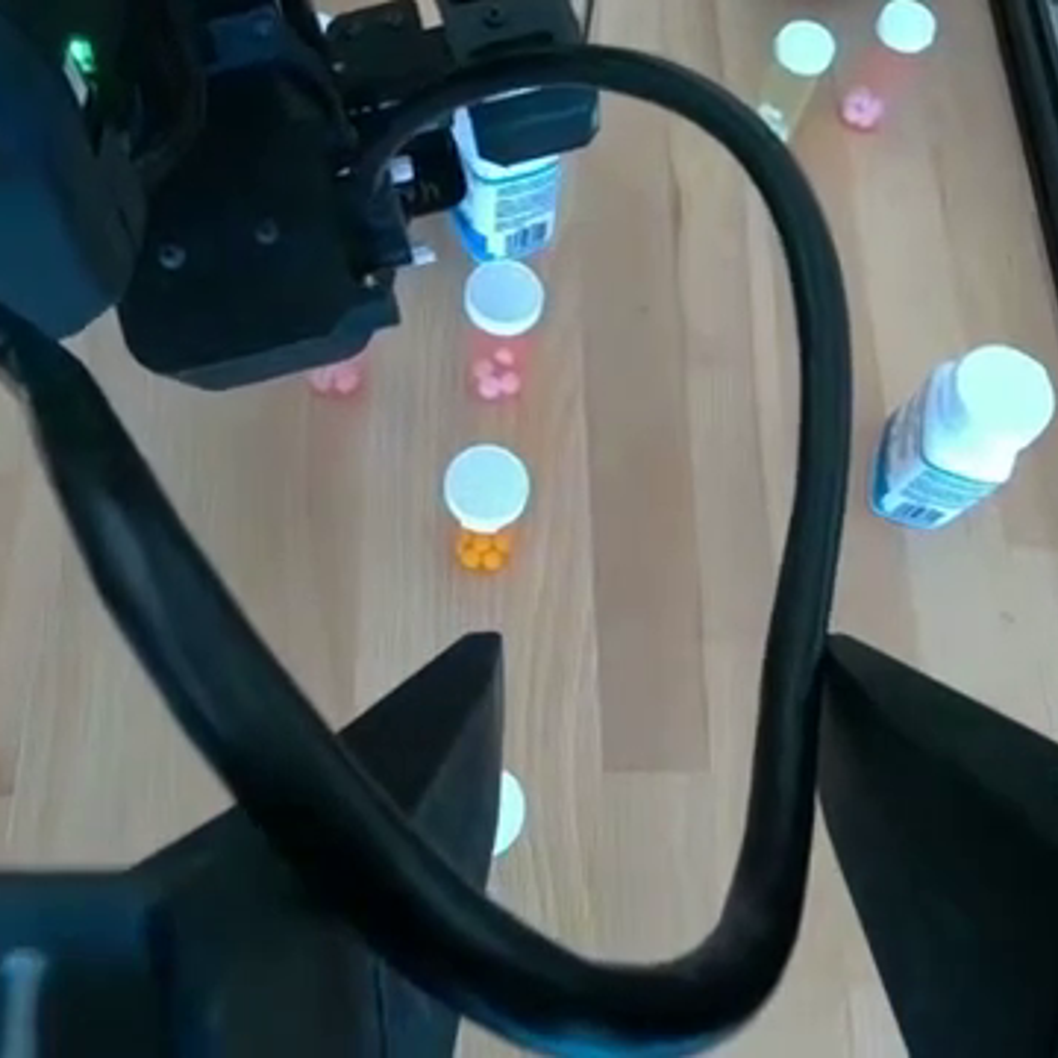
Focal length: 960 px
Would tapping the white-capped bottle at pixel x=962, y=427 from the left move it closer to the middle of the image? no
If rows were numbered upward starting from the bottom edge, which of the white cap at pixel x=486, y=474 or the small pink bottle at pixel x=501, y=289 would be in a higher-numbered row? the small pink bottle
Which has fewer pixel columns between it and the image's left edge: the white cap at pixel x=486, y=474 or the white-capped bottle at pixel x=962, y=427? the white cap
